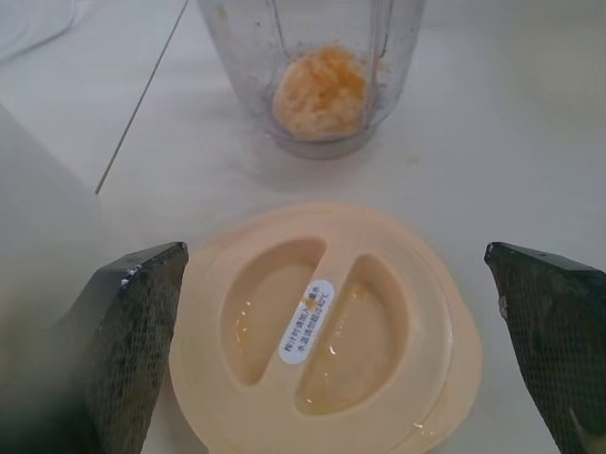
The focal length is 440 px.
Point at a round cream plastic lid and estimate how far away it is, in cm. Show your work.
Location: (325, 359)
Edge pixels: (180, 403), (457, 292)
Apparent size = sqrt((457 - 180)**2 + (403 - 292)**2) = 298 px
Actual size ~ 12.1 cm
Depth = focal length * actual size / apparent size = 440 * 12.1 / 298 = 17.9 cm
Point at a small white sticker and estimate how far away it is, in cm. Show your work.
Location: (311, 314)
Edge pixels: (287, 363), (326, 281)
Apparent size = sqrt((326 - 287)**2 + (363 - 281)**2) = 91 px
Actual size ~ 3.8 cm
Depth = focal length * actual size / apparent size = 440 * 3.8 / 91 = 18.4 cm
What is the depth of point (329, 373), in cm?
17.5
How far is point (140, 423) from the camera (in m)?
0.070
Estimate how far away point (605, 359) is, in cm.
6.2
